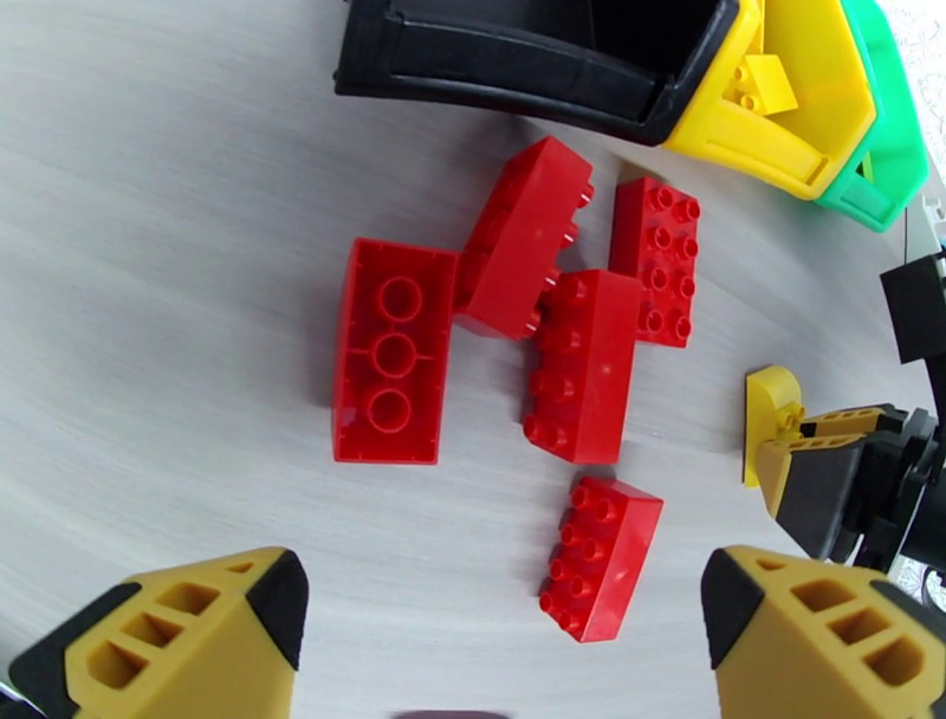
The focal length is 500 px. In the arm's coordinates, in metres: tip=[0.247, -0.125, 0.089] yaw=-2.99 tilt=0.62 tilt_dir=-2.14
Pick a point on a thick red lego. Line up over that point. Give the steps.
Thick red lego: at (609, 525)
Where the gripper would land: (390, 484)
Offset right in the picture ~ 0.075 m
Offset up in the picture ~ -0.020 m
Picture right, in the arm's axes = (cos(yaw), sin(yaw)) = (cos(-2.99), sin(-2.99)) = (-0.989, -0.151)
Picture up, in the arm's axes = (-sin(yaw), cos(yaw)) = (0.151, -0.989)
Move = offset right * picture right + offset up * picture up = 0.075 * (-0.989, -0.151) + (-0.020) * (0.151, -0.989) = (-0.077, 0.008) m
Target = tip + move = (0.247, -0.125) + (-0.077, 0.008) = (0.170, -0.117) m
Length of the move = sqrt((-0.077)**2 + 0.008**2) = 0.077 m
Lined up to begin with (within 0.02 m)? 0.077 >= 0.02, so no
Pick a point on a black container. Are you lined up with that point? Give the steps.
Black container: at (615, 69)
Where the gripper would land: (390, 484)
Offset right in the picture ~ 0.058 m
Offset up in the picture ~ 0.140 m
Picture right, in the arm's axes = (cos(yaw), sin(yaw)) = (cos(-2.99), sin(-2.99)) = (-0.989, -0.151)
Picture up, in the arm's axes = (-sin(yaw), cos(yaw)) = (0.151, -0.989)
Move = offset right * picture right + offset up * picture up = 0.058 * (-0.989, -0.151) + 0.140 * (0.151, -0.989) = (-0.036, -0.147) m
Target = tip + move = (0.247, -0.125) + (-0.036, -0.147) = (0.211, -0.272) m
Length of the move = sqrt((-0.036)**2 + (-0.147)**2) = 0.151 m
Lined up (within 0.02 m)? 0.151 >= 0.02, so no
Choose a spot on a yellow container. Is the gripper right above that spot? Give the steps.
Yellow container: at (809, 105)
Where the gripper would land: (390, 484)
Offset right in the picture ~ 0.202 m
Offset up in the picture ~ 0.179 m
Picture right, in the arm's axes = (cos(yaw), sin(yaw)) = (cos(-2.99), sin(-2.99)) = (-0.989, -0.151)
Picture up, in the arm's axes = (-sin(yaw), cos(yaw)) = (0.151, -0.989)
Move = offset right * picture right + offset up * picture up = 0.202 * (-0.989, -0.151) + 0.179 * (0.151, -0.989) = (-0.173, -0.208) m
Target = tip + move = (0.247, -0.125) + (-0.173, -0.208) = (0.074, -0.333) m
Length of the move = sqrt((-0.173)**2 + (-0.208)**2) = 0.271 m
Lined up (within 0.02 m)? 0.271 >= 0.02, so no
